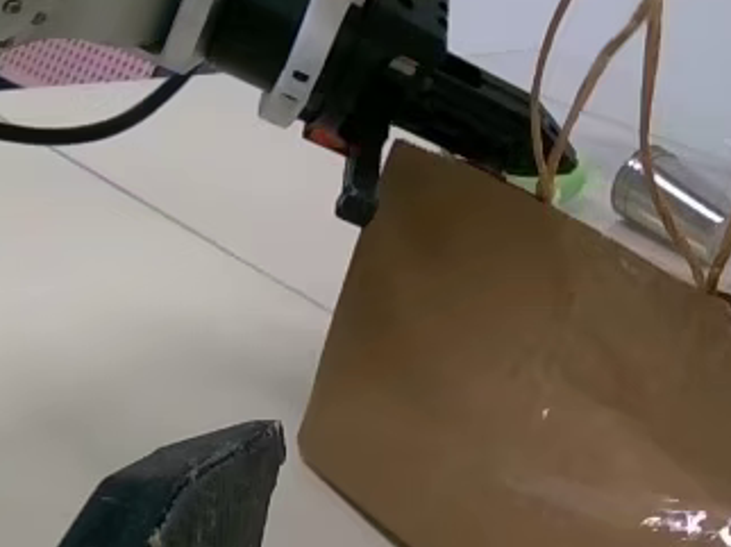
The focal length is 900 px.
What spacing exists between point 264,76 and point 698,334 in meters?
0.163

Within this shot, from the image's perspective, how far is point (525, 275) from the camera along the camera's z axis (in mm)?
291

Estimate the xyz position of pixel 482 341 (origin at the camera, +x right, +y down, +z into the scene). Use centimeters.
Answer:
(3.9, 2.3, 30.1)

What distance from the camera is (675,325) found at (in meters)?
0.255

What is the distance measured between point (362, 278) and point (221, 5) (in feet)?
0.330

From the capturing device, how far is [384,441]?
32.7 centimetres

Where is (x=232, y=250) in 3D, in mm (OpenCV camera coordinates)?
(-74, -11, 535)

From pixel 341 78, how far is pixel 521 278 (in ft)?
0.285

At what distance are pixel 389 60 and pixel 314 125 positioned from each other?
3.5 cm

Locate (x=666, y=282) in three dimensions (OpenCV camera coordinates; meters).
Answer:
(0.088, 0.003, 0.257)

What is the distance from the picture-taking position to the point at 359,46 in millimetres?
298

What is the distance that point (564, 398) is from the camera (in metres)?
0.280

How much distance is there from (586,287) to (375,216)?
0.275 feet

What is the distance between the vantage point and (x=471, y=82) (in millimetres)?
317

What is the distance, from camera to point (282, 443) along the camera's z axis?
0.349 ft

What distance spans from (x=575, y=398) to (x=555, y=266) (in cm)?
4.2

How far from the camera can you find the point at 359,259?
332 mm

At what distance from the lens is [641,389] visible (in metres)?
0.263
